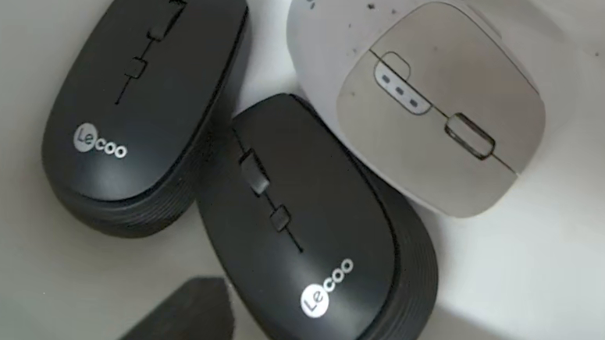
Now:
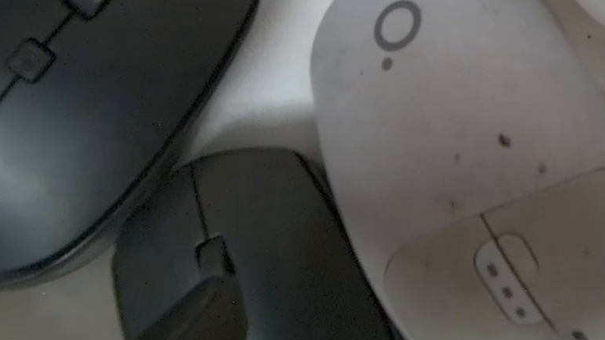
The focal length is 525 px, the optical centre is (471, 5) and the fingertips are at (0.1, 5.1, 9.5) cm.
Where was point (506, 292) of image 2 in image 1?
[398, 91]
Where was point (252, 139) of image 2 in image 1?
[264, 97]
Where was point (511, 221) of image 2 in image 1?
[386, 46]
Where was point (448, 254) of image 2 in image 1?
[360, 81]
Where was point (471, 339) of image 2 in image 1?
[396, 138]
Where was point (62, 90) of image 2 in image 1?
[153, 77]
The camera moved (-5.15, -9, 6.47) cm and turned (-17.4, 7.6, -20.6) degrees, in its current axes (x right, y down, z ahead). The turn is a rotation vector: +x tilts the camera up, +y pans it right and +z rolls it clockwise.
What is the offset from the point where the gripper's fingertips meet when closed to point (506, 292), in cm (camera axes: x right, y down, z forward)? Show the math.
Match in image 1: (398, 91)
Lens distortion: small
Without the rotation = (398, 91) rotated by (17.4, -7.6, 20.6) degrees = (328, -112)
Disparity in y = -112 − 292 = -404 px
Pixels from centre = -112 − 5 = -117 px
Depth = (focal length × move down − pixels from centre × move ahead) ÷ disparity = (525 × (-9) − (-117) × 6.47) ÷ (-404) = (-4725 − (-756.99)) ÷ (-404) = -3968.01 ÷ (-404) = 9.8 cm
Right of the camera ≈ 0.7 cm
Down from the camera ≈ 5.0 cm
Offset = (right, down, depth) − fingertips = (0.7, 5.0, 9.8) − (0.1, 5.1, 9.5) = (0.6, -0.1, 0.3) cm
Between the fingers? yes
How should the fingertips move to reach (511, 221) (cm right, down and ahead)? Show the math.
Match in image 1: (386, 46)
Lens distortion: small
Without the rotation = (386, 46) rotated by (17.4, -7.6, 20.6) degrees = (330, -162)
Disparity in y = -162 − 221 = -383 px
Pixels from centre = -162 − 5 = -167 px
Depth = (focal length × move down − pixels from centre × move ahead) ÷ disparity = (525 × (-9) − (-167) × 6.47) ÷ (-383) = (-4725 − (-1080.49)) ÷ (-383) = -3644.51 ÷ (-383) = 9.5 cm
Right of the camera ≈ 0.7 cm
Down from the camera ≈ 3.7 cm
Offset = (right, down, depth) − fingertips = (0.7, 3.7, 9.5) − (0.1, 5.1, 9.5) = (0.6, -1.4, 0.0) cm
Between the fingers? maybe
